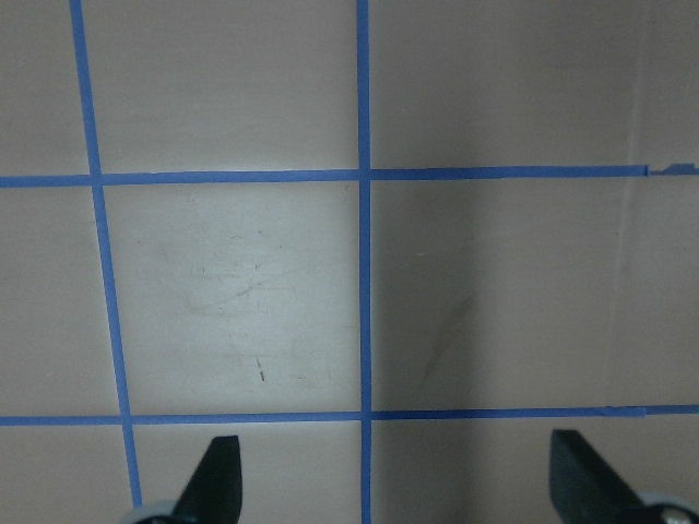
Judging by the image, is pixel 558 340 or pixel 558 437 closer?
pixel 558 437

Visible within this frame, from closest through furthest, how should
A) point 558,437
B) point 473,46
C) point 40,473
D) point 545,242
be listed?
1. point 558,437
2. point 473,46
3. point 545,242
4. point 40,473

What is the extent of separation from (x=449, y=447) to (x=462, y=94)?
13.56 inches

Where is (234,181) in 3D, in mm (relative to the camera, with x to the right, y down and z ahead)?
(-106, -74, 455)

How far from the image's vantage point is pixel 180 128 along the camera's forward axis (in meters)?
0.44

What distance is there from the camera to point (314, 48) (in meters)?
0.43

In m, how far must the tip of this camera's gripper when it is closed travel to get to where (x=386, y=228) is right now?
0.32

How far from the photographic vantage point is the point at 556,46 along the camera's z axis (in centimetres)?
43.1

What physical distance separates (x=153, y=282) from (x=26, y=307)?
0.12 m

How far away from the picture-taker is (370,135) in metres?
0.45

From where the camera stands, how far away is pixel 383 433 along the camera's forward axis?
515 mm

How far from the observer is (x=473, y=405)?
20.02 inches

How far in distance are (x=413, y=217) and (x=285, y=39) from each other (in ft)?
0.62

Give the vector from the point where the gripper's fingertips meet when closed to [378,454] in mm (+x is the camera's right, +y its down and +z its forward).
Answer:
(14, 139, 360)

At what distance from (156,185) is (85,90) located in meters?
0.10

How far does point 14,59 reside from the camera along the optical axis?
0.43m

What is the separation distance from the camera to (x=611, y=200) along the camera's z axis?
1.514ft

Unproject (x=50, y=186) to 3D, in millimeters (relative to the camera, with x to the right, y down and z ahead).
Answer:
(-271, -70, 455)

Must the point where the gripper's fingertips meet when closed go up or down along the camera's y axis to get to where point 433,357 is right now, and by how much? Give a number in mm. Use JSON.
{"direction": "down", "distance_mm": 34}

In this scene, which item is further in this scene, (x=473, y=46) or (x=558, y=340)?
(x=558, y=340)

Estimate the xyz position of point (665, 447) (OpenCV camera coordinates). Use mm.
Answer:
(324, 189, 521)

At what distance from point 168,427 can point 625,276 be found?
1.543 feet

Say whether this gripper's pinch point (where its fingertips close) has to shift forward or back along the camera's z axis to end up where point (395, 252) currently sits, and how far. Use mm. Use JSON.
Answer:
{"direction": "forward", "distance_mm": 311}

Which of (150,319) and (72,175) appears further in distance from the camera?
(150,319)

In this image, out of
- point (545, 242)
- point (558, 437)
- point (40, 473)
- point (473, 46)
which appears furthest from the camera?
point (40, 473)

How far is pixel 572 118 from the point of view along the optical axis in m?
0.45

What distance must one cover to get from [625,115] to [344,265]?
28.2cm
